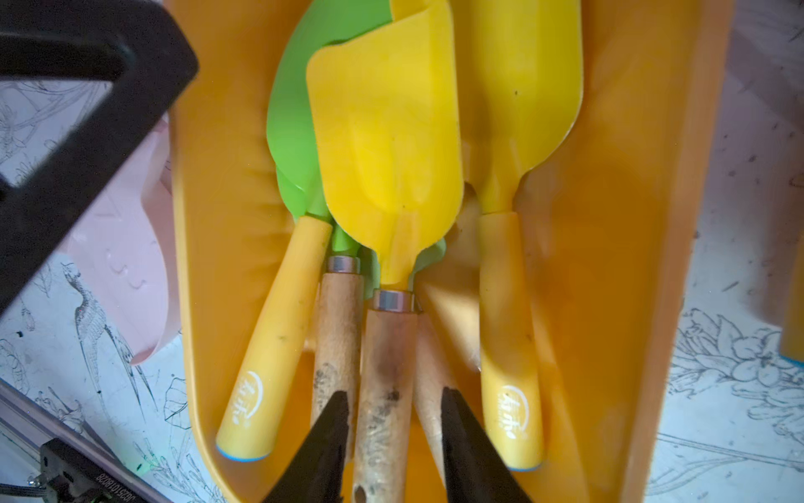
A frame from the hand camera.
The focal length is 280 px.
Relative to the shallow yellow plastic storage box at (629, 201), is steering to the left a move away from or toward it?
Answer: Away from
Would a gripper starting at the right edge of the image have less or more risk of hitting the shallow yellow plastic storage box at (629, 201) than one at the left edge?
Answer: More
